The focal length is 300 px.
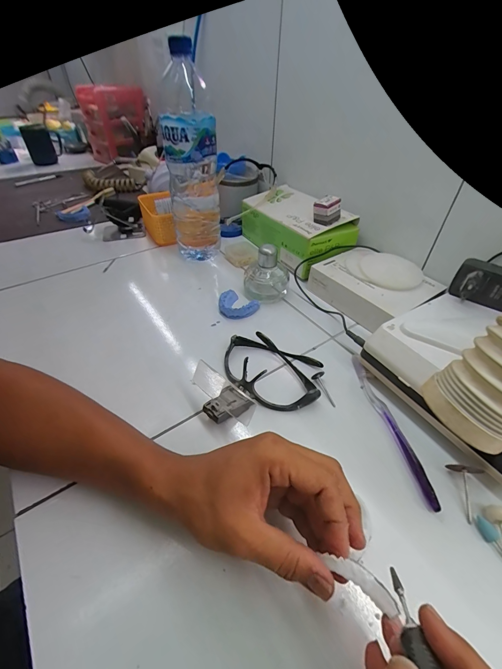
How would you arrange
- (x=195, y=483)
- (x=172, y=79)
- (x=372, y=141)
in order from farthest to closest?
1. (x=372, y=141)
2. (x=172, y=79)
3. (x=195, y=483)

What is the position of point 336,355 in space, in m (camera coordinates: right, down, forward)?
(0.119, 0.030, 0.418)

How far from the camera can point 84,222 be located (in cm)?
69.3

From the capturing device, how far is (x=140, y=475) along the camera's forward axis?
23.5cm

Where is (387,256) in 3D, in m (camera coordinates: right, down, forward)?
(0.226, -0.129, 0.499)

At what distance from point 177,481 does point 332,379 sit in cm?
22.7

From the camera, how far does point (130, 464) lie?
0.787ft

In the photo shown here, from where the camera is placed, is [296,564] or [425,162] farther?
[425,162]

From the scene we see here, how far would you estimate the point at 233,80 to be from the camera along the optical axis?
0.900 m

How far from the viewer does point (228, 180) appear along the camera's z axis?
0.686m

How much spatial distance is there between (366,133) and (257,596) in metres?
1.032

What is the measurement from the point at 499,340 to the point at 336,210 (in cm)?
37.3

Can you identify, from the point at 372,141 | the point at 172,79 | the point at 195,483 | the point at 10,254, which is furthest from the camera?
the point at 372,141

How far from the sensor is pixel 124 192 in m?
0.866

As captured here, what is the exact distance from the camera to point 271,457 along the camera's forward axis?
0.216 m

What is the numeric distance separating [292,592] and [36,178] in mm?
1204

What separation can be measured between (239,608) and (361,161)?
1.045 m

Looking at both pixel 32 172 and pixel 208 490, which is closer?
pixel 208 490

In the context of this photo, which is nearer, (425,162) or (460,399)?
(460,399)

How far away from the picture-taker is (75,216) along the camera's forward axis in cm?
69.2

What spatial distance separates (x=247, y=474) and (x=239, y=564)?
8.7 cm

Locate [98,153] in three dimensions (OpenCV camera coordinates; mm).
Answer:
(-560, -668, 1109)

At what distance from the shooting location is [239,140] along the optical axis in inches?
40.90
